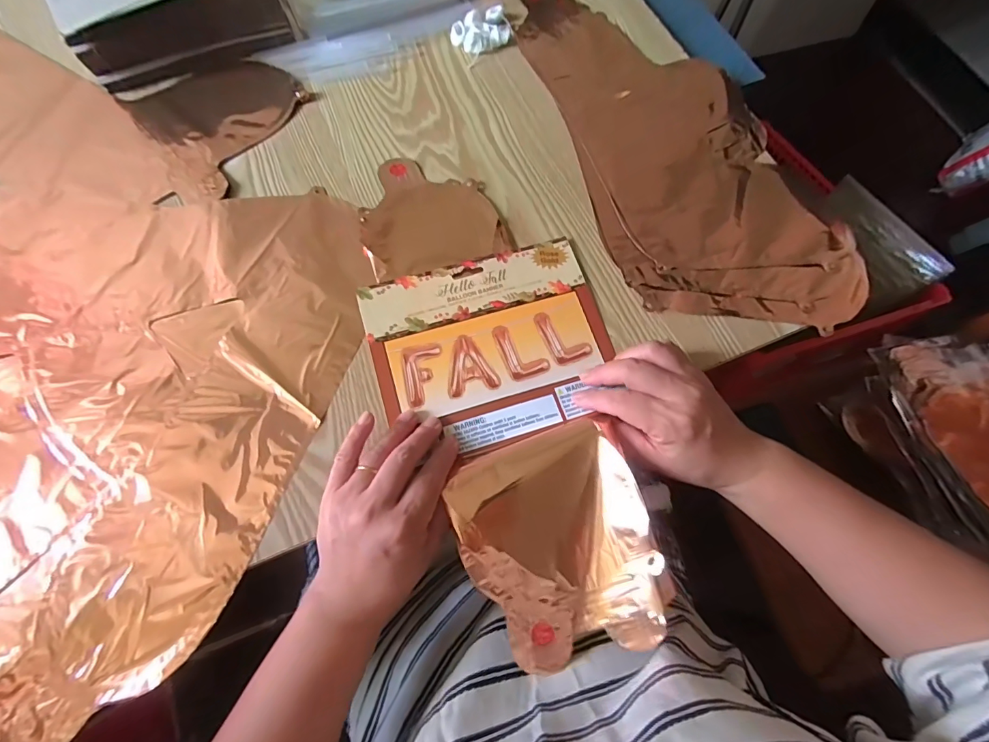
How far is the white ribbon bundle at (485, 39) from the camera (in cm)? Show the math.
Edges: (453, 46), (506, 16)
True size ≈ 6.7 cm
Size in the image = √((506 - 453)² + (46 - 16)²) = 61 px
Focal length ≈ 440 px
Depth = focal length × true size / size in the image = 440 × 6.7 / 61 = 48.3 cm
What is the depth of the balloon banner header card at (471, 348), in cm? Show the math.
Edges: (377, 381), (603, 325)
True size ≈ 19.3 cm
Size in the image = √((603 - 377)² + (381 - 325)²) = 233 px
Depth = focal length × true size / size in the image = 440 × 19.3 / 233 = 36.4 cm
